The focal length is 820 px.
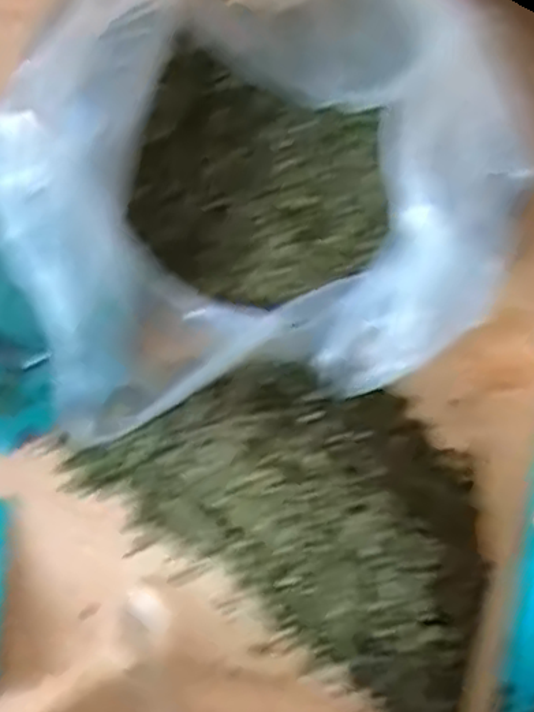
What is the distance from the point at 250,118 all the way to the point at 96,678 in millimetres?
401

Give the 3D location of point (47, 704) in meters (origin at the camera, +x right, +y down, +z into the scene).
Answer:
(-0.123, 0.196, 0.451)

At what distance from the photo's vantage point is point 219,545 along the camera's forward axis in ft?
1.654

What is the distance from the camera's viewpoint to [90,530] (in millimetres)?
515

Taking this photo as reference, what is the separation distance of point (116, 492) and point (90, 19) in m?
0.312

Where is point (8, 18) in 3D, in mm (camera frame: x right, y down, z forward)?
(-244, -318, 775)

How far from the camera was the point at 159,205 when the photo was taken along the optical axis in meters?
0.596

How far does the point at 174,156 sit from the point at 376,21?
0.177 metres

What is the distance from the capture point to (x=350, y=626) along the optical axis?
0.468 metres

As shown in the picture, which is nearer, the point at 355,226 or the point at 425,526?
the point at 425,526

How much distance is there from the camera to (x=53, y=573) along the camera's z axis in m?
0.496

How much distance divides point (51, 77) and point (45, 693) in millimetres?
366

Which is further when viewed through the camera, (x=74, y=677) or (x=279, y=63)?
(x=279, y=63)

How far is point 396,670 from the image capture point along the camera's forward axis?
18.26 inches

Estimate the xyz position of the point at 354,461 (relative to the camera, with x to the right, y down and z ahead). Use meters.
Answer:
(0.050, 0.061, 0.475)

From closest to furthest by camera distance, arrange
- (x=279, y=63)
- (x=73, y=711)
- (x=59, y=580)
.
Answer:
(x=73, y=711)
(x=59, y=580)
(x=279, y=63)

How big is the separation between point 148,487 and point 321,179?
0.268 m

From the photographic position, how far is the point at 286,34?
1.998 feet

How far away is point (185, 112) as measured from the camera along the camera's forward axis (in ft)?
1.942

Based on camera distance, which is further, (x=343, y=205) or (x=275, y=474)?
(x=343, y=205)

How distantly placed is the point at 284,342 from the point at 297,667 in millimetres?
207

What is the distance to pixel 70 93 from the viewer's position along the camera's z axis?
0.513 metres

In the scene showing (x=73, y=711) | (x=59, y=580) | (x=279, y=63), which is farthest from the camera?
(x=279, y=63)
